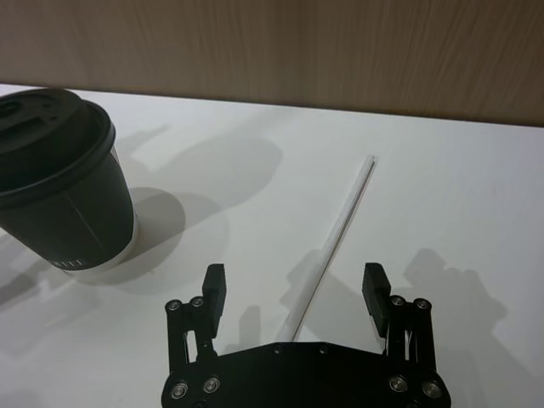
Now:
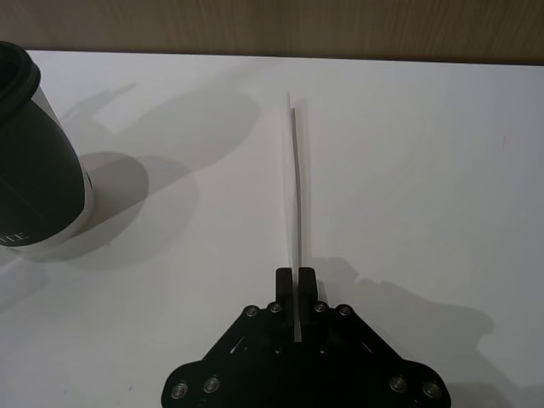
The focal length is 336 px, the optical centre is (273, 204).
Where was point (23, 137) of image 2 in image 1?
[100, 181]
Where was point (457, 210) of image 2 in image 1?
[456, 250]
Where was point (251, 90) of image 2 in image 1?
[273, 136]
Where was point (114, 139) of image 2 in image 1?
[152, 176]
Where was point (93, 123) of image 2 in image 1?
[131, 160]
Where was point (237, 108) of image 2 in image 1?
[261, 152]
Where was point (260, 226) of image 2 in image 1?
[285, 259]
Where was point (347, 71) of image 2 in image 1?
[357, 122]
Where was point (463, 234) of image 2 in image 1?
[461, 271]
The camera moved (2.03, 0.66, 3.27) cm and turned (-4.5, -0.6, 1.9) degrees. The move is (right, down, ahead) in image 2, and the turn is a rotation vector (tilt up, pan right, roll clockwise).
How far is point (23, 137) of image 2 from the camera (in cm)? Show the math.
In image 1: (100, 181)
Lens distortion: small
Without the rotation = (100, 181) rotated by (4.5, 0.6, -1.9) degrees = (102, 160)
Shift in x = 102 - 23 = 79 px
Pixels from centre = 102 - 273 = -171 px
Depth = (focal length * move right - pixels from centre * move ahead) / shift = (336 * 2.03 - (-171) * 3.27) / 79 = (682.08 - (-559.17)) / 79 = 1241.25 / 79 = 15.7 cm
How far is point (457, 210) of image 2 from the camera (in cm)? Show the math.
In image 1: (456, 250)
Lens distortion: small
Without the rotation = (456, 250) rotated by (4.5, 0.6, -1.9) degrees = (460, 217)
Shift in y = 217 - 210 = 7 px, too small to triangulate
Depth: about 20.4 cm
